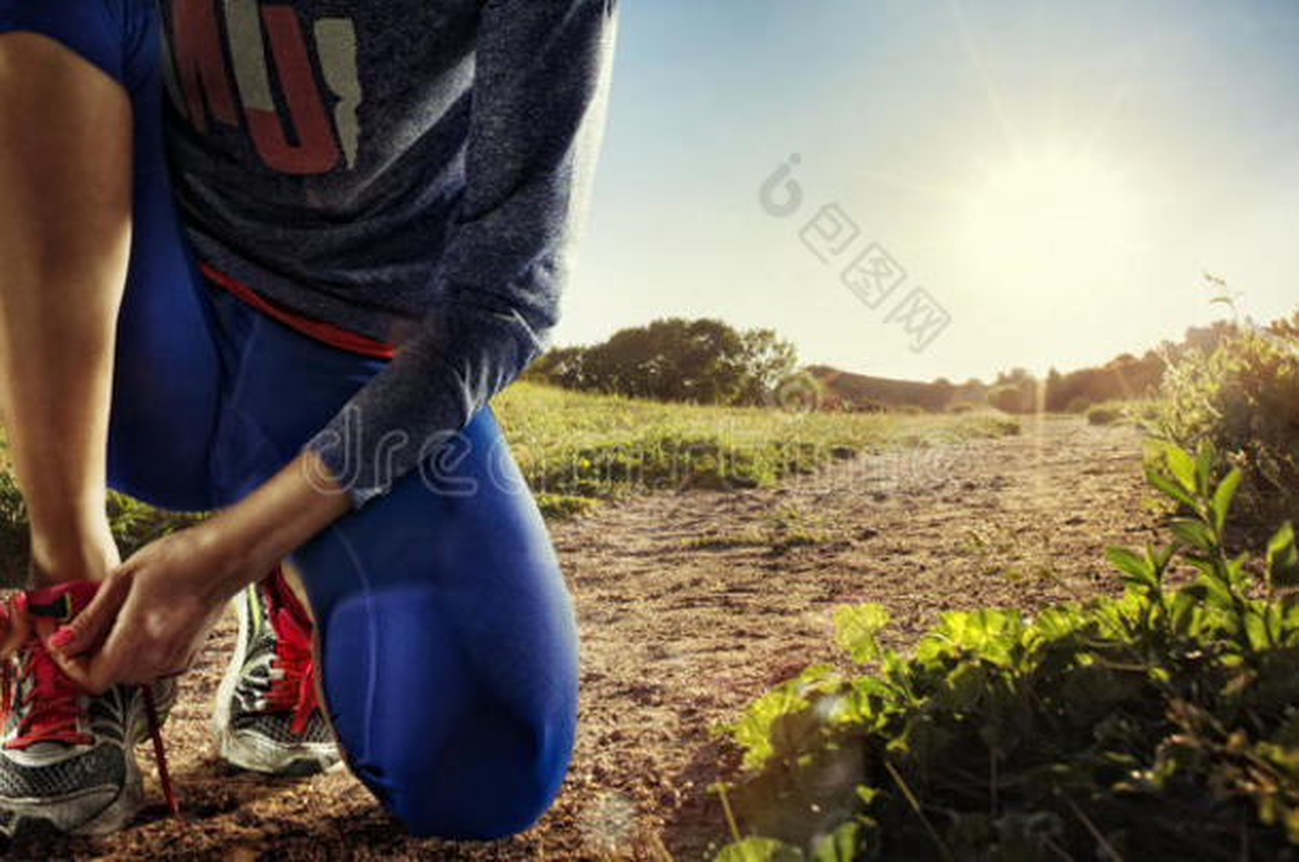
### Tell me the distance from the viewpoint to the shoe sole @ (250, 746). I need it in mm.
approximately 808 mm

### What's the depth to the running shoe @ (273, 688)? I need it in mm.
approximately 840 mm

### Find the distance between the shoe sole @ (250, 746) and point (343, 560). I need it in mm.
approximately 208 mm

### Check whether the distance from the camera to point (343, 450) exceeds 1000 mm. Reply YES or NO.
NO

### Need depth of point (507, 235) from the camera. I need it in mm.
approximately 683 mm

